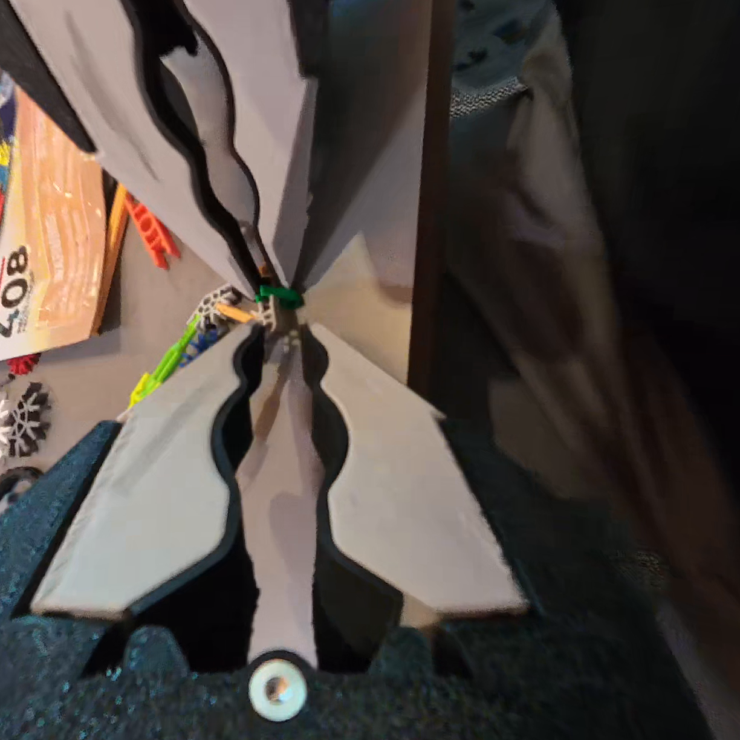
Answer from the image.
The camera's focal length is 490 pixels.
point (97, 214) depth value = 193mm.
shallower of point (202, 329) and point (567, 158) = Point (202, 329).
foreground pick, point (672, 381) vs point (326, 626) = Point (326, 626).
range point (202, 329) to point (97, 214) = 85mm.
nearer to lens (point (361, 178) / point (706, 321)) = Point (706, 321).
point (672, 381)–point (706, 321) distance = 65mm.
